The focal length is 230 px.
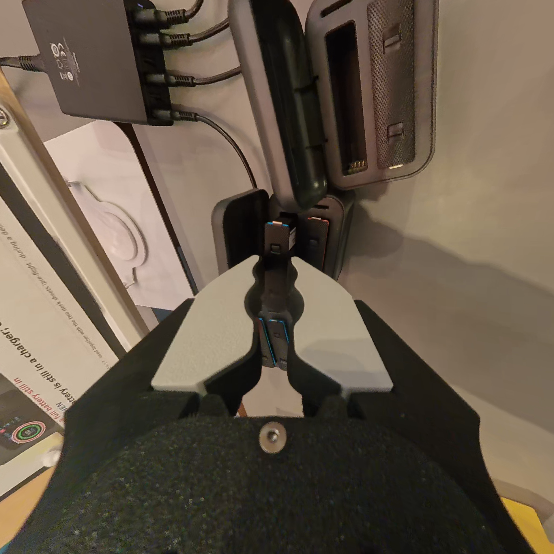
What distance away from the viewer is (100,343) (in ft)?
0.60

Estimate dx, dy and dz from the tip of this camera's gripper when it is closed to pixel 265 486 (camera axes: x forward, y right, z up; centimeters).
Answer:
(-10.1, -0.1, -4.8)

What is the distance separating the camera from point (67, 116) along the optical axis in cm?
23.7

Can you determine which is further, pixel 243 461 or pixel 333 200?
pixel 333 200

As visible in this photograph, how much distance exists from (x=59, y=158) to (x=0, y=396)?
25.2cm

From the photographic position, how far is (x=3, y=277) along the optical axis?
142 mm

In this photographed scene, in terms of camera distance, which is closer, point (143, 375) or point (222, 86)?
point (143, 375)

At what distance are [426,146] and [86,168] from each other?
32.4 centimetres

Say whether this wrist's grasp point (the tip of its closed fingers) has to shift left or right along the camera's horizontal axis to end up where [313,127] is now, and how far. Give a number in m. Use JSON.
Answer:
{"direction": "right", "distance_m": 0.019}

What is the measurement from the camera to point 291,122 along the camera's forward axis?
10.9 cm

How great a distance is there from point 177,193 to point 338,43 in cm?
18.3

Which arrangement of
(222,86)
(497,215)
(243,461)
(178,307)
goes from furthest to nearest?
(222,86) → (497,215) → (178,307) → (243,461)

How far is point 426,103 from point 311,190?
5.6cm

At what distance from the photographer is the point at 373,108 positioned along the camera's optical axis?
3.99 inches

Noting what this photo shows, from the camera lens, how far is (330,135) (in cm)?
11.3

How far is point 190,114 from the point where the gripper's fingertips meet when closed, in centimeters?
12.9

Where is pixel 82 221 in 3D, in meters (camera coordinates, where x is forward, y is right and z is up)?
(0.159, -0.133, 0.038)

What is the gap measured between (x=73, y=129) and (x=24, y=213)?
160 mm

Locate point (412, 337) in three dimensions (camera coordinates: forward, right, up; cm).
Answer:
(20.7, 12.0, -5.4)

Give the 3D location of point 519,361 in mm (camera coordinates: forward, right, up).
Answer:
(180, 187, -66)

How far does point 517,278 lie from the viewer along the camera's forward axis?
0.504 ft

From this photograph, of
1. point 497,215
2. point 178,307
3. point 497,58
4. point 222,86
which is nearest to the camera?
point 178,307

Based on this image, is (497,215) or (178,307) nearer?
(178,307)

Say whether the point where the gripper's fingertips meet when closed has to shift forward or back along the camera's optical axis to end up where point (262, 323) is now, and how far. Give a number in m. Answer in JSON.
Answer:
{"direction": "forward", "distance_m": 0.048}

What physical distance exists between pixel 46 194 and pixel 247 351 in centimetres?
15.4

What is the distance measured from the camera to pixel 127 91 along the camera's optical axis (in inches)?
6.64

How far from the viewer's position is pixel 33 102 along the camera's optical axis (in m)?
0.24
